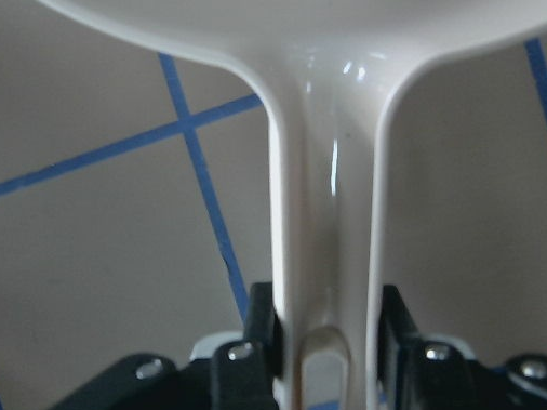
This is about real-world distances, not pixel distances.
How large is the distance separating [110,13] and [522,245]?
293 millimetres

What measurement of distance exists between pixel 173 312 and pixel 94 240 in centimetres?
8.2

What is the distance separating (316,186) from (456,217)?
0.746ft

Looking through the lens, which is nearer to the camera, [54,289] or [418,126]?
[418,126]

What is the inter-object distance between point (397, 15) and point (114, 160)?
0.276 metres

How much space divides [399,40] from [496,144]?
0.209 meters

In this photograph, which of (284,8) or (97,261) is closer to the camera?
(284,8)

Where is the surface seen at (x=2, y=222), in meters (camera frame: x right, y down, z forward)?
(-0.216, 0.014, 0.404)

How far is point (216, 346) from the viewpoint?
0.113m

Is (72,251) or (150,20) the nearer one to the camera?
(150,20)

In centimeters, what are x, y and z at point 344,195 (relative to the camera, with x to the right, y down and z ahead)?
(2.0, -0.3, 13.8)

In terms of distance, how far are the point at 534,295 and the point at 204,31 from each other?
0.943ft

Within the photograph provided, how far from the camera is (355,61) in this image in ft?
0.498

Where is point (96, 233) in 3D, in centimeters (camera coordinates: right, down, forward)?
(-13.6, 2.2, 38.8)

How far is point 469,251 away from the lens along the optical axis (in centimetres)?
33.7

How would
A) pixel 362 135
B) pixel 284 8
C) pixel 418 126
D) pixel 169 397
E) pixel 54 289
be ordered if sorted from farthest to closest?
pixel 54 289
pixel 418 126
pixel 284 8
pixel 362 135
pixel 169 397

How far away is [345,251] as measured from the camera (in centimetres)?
14.2

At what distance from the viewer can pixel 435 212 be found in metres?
0.339

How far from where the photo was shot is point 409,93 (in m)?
0.337

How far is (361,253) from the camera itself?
5.58 inches

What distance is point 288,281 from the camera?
0.468 feet

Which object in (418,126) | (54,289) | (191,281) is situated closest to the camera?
(418,126)

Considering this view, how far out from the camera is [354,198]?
0.455 ft
